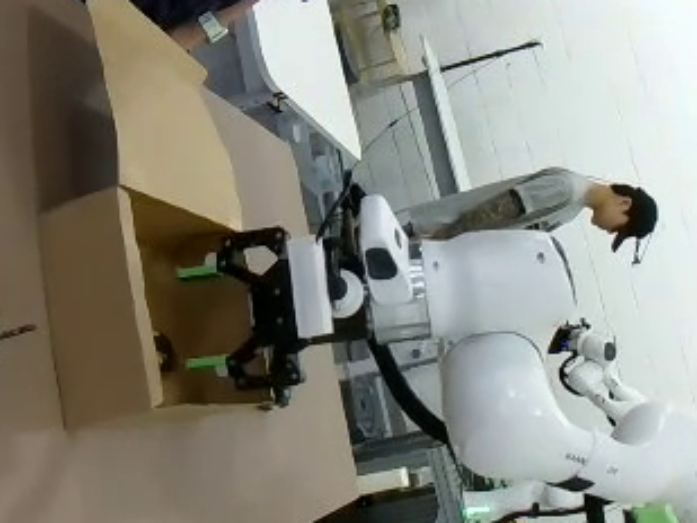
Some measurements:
Q1. depth of the point at (179, 357)
Measure in m.
A1. about 0.83 metres

Q2. Compare the depth of the point at (664, 260) and the point at (348, 517); which is closer to the camera?
A2. the point at (348, 517)

Q3. Determine the additional camera distance of the point at (384, 104) over the point at (409, 461). Measure in m.
A3. about 1.54 metres

Q4. Give me the range from the camera to the point at (490, 113). Measure in m.
A4. about 4.46 metres

Q5. Find the real distance, not the image one, between the point at (179, 357) and the point at (409, 461). Measure in m.
A5. about 2.16 metres

Q6. how far away is the point at (213, 140) from the camera in this shot
Measure in m.
A6. about 0.86 metres

